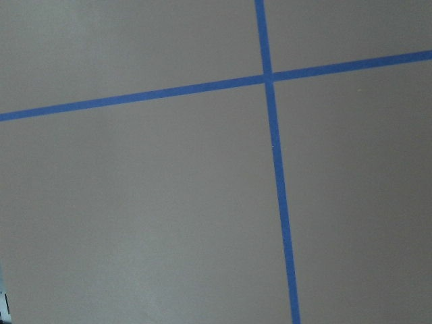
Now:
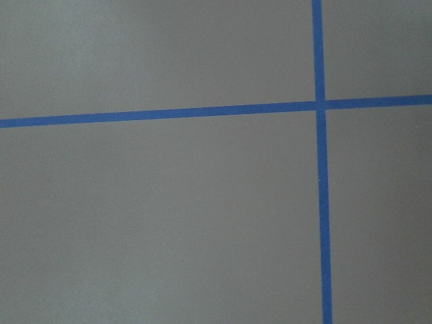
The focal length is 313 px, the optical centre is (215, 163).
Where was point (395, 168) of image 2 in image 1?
[340, 130]
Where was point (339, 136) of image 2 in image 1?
[287, 105]
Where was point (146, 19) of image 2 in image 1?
[105, 14]
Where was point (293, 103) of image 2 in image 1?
[244, 79]
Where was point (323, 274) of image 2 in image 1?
[282, 228]
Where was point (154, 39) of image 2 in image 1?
[115, 31]
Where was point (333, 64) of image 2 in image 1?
[277, 38]
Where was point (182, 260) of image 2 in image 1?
[161, 225]
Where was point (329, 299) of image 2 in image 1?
[288, 249]
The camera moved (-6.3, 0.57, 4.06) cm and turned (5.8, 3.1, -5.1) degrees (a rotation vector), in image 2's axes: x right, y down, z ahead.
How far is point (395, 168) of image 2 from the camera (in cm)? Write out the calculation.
Match in image 1: (340, 130)
Lens distortion: small
Without the rotation = (340, 130) rotated by (-5.8, -3.1, 5.1) degrees = (321, 172)
Parallax in x = 321 − 395 = -74 px
Pixels from centre = 321 − 215 = 106 px
Depth = (focal length × move right − pixels from centre × move ahead) ÷ parallax = (313 × (-6.3) − 106 × 4.06) ÷ (-74) = (-1971.9 − 430.36) ÷ (-74) = -2402.26 ÷ (-74) = 32.5 cm
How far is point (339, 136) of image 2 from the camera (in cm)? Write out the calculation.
Match in image 1: (287, 105)
Lens distortion: small
Without the rotation = (287, 105) rotated by (-5.8, -3.1, 5.1) degrees = (272, 143)
Parallax in x = 272 − 339 = -67 px
Pixels from centre = 272 − 215 = 57 px
Depth = (focal length × move right − pixels from centre × move ahead) ÷ parallax = (313 × (-6.3) − 57 × 4.06) ÷ (-67) = (-1971.9 − 231.42) ÷ (-67) = -2203.32 ÷ (-67) = 32.9 cm
